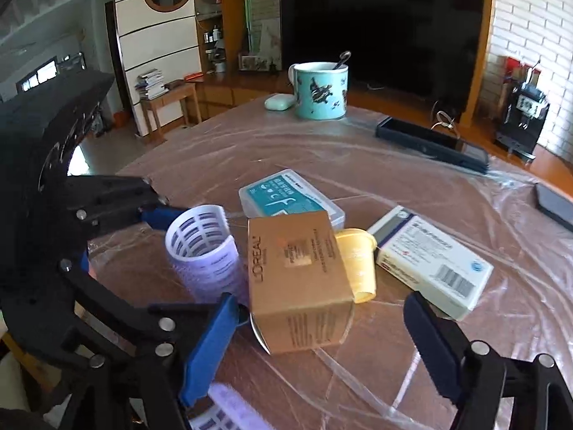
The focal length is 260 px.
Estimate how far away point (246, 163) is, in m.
0.282
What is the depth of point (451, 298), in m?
0.148
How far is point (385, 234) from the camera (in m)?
0.186
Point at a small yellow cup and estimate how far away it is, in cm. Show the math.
Pixel: (356, 259)
Opposite edges: (352, 228), (373, 298)
Apparent span = sqrt((373 - 352)^2 + (298 - 228)^2) = 73 px
Real span ≈ 4.6 cm
Depth = focal length * real span / apparent span = 260 * 4.6 / 73 = 16.4 cm
